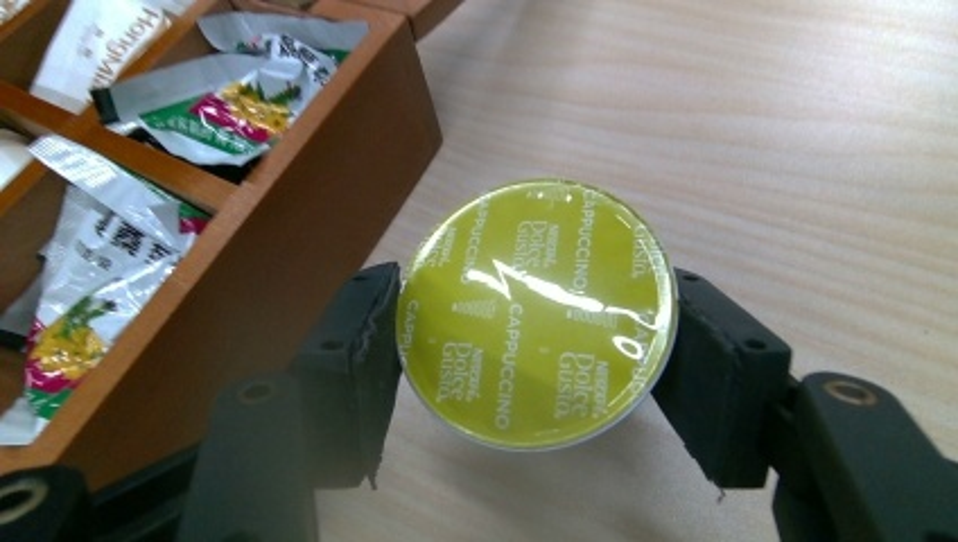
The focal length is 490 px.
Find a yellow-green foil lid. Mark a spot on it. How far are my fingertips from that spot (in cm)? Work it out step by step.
Where the fingertips would meet: pixel (517, 299), depth ≈ 11.2 cm
Yellow-green foil lid: pixel (536, 315), depth ≈ 8.3 cm
Ahead = object depth - fingertip depth = 8.3 - 11.2 = -2.9 cm
Right of the fingertips ≈ 0.1 cm
Down from the fingertips ≈ 0.1 cm
Distance = √(ahead² + right² + down²) = √((-2.9)² + 0.1² + 0.1²) = 2.9 cm
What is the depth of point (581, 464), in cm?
12.5
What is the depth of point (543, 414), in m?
0.08
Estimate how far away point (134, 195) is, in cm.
12.0
